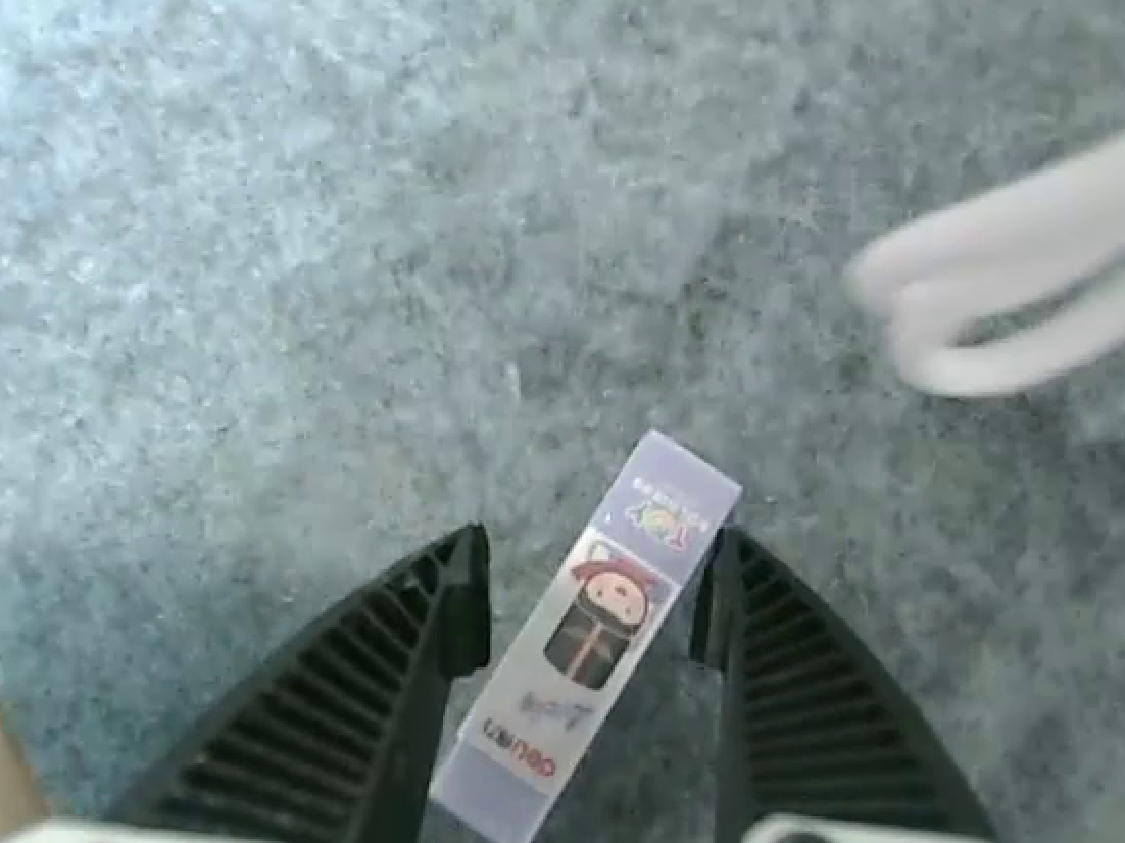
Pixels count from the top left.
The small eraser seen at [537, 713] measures sixteen millimetres across.
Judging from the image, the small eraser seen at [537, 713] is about sixty-two millimetres long.
